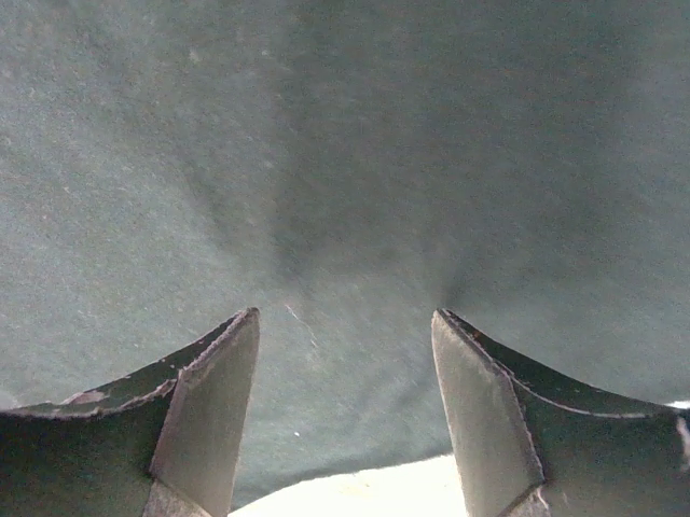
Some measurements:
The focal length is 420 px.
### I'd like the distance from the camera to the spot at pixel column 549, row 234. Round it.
Close to 13 centimeters.

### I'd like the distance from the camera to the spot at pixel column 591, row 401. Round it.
Close to 7 centimeters.

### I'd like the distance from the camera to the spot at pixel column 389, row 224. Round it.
Close to 14 centimeters.

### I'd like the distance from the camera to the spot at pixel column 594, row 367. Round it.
Close to 16 centimeters.

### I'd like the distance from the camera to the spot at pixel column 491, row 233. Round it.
Close to 14 centimeters.

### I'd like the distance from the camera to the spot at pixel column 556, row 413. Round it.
Close to 6 centimeters.

